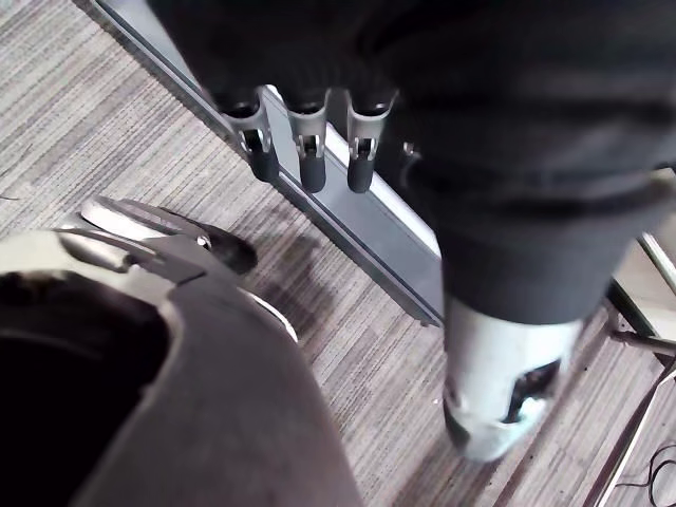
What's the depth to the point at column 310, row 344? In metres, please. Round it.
0.57 m.
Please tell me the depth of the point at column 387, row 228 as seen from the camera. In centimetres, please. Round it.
That's 47 cm.
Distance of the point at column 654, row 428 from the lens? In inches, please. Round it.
About 31 in.
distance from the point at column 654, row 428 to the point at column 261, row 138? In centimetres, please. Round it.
Close to 112 cm.
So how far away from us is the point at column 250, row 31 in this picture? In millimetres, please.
About 69 mm from the camera.
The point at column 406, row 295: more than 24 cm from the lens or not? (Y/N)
Y
